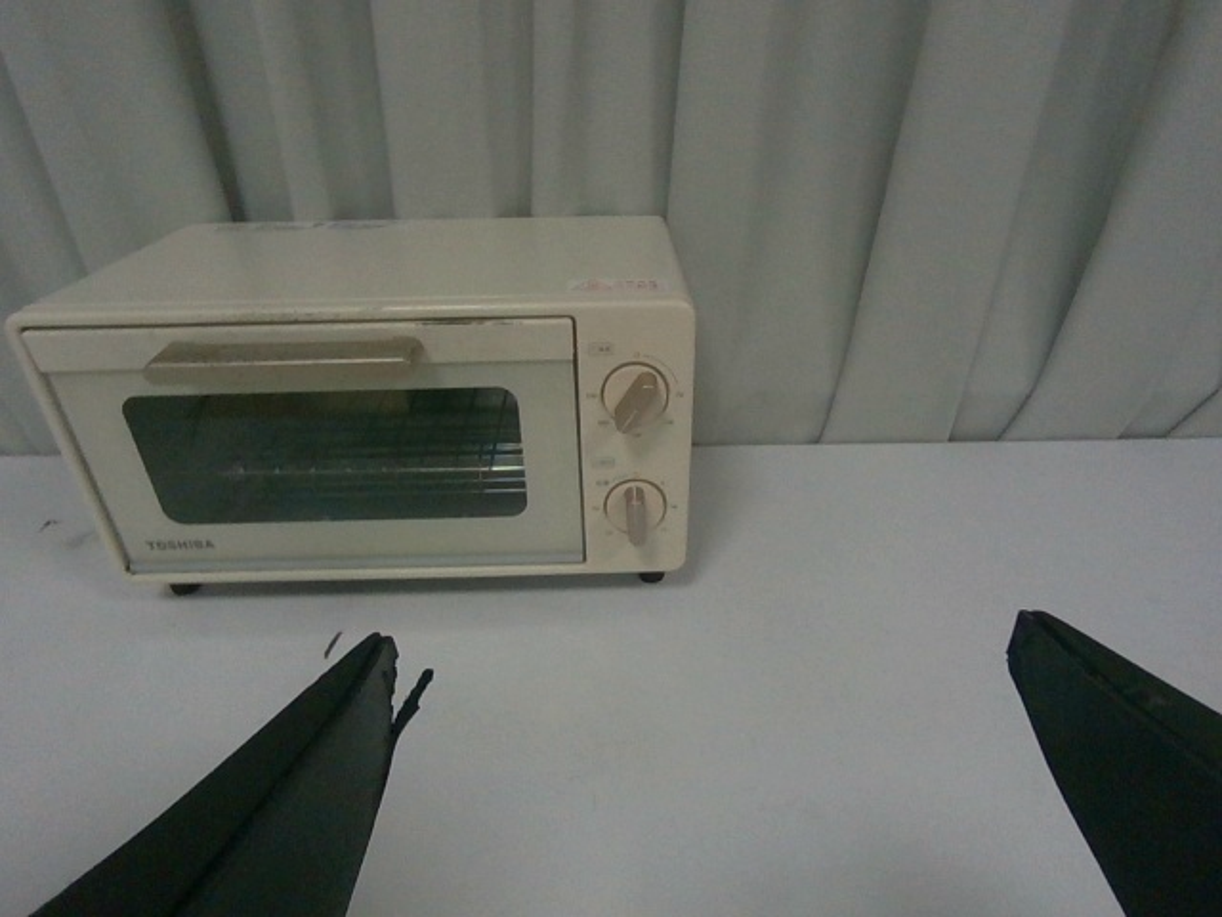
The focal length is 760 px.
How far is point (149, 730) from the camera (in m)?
0.405
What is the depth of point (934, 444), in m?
0.663
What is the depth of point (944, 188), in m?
0.498
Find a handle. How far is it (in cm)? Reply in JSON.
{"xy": [184, 362], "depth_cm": 36.3}
